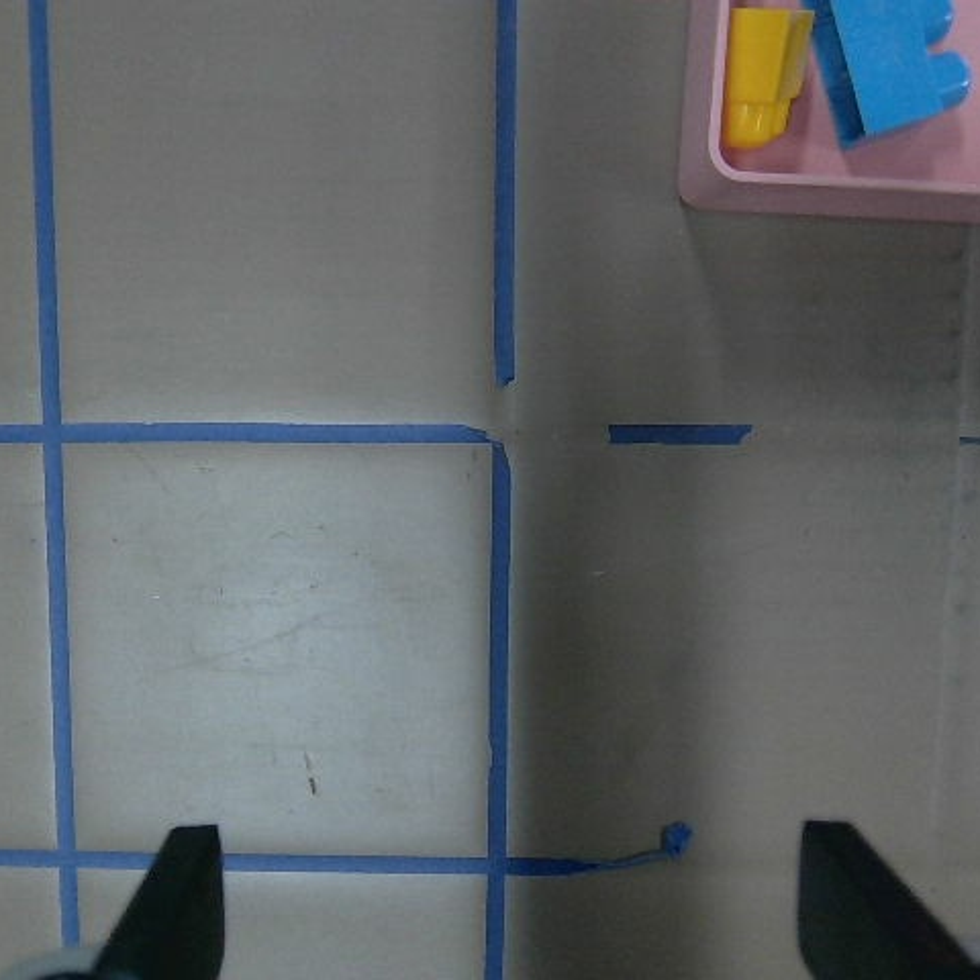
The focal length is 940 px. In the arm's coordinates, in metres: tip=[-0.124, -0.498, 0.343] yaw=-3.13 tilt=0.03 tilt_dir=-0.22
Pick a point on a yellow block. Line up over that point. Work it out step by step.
Yellow block: pixel (766, 39)
Going straight down, the gripper lands at: (485, 535)
Offset right in the image: about 0.122 m
Offset up in the image: about 0.229 m
Image right, in the arm's axes = (cos(yaw), sin(yaw)) = (cos(-3.13), sin(-3.13)) = (-1.000, -0.012)
Image up, in the arm's axes = (-sin(yaw), cos(yaw)) = (0.012, -1.000)
Move = offset right * image right + offset up * image up = 0.122 * (-1.000, -0.012) + 0.229 * (0.012, -1.000) = (-0.119, -0.230) m
New position = tip + move = (-0.124, -0.498) + (-0.119, -0.230) = (-0.243, -0.728) m
Length of the move = sqrt((-0.119)^2 + (-0.230)^2) = 0.259 m
Already lined up (within 0.02 m)? 0.259 >= 0.02, so no
